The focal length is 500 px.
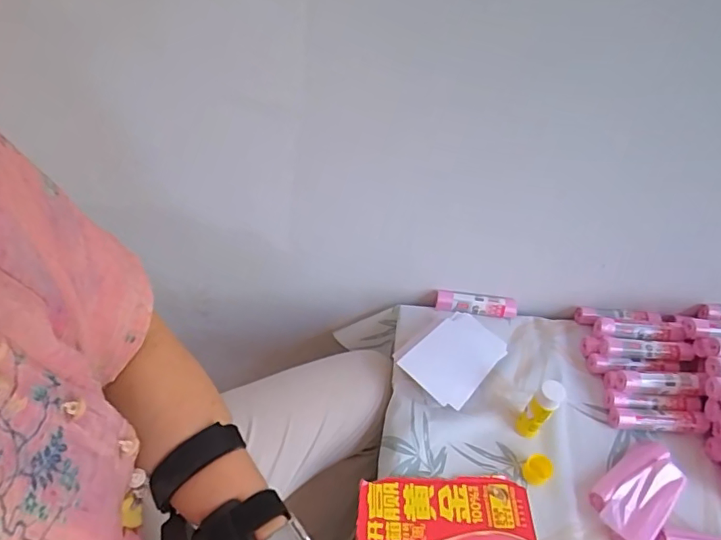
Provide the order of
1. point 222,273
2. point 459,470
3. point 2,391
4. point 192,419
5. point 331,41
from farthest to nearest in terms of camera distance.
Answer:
1. point 222,273
2. point 459,470
3. point 331,41
4. point 192,419
5. point 2,391

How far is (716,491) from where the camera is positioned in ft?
2.072

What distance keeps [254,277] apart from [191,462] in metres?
0.471

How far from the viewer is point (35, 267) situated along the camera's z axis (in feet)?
0.797

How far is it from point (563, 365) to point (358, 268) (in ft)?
1.076

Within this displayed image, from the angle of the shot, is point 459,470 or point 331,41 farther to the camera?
point 459,470

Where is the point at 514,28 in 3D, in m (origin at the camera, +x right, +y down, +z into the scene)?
(0.108, -0.170, 0.354)

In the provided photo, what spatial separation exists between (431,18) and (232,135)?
353mm

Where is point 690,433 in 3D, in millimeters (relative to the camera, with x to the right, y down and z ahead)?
(436, 216, 663)

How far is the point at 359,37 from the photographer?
1.372ft

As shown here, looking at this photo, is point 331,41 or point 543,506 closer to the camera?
point 331,41

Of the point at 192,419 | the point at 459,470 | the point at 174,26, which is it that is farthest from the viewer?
the point at 459,470

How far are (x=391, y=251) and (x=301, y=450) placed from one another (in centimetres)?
29.8

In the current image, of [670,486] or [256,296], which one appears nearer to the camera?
[670,486]

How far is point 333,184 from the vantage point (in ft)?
2.123

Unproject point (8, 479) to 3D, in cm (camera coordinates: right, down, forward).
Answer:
(-14.6, 8.7, 20.9)

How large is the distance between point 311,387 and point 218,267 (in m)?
0.262

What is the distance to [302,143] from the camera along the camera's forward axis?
0.603m

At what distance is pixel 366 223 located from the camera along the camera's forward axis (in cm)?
69.9

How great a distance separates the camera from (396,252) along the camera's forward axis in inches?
28.86

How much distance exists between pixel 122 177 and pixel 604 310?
2.456ft

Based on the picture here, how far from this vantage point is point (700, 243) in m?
0.665

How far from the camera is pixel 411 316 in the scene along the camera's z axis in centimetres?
77.1
